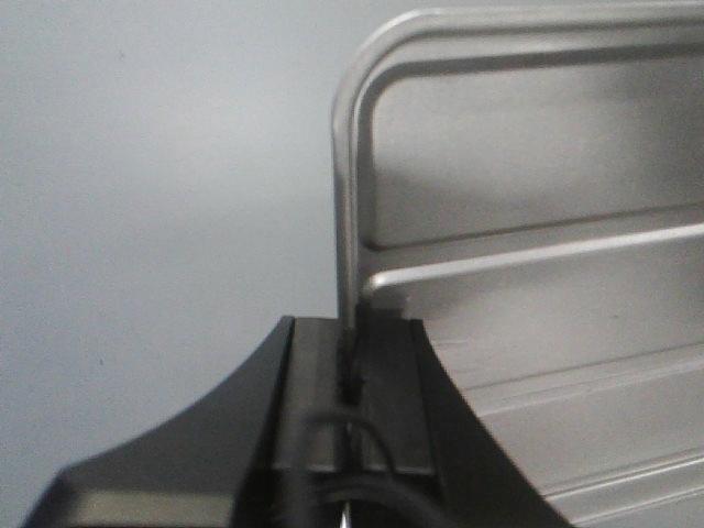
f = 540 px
point x=504, y=23 camera range:
11.3 centimeters
point x=264, y=483 ↔ point x=565, y=149 distance:
10.6 centimeters
relative depth point x=535, y=394 wrt point x=264, y=483:
9.1 centimeters
which nearer point x=541, y=171 or point x=372, y=343:
Point x=372, y=343
depth reading for point x=617, y=229:
14.3 centimeters
lens-to-point x=565, y=149 distance:
13.7 centimeters
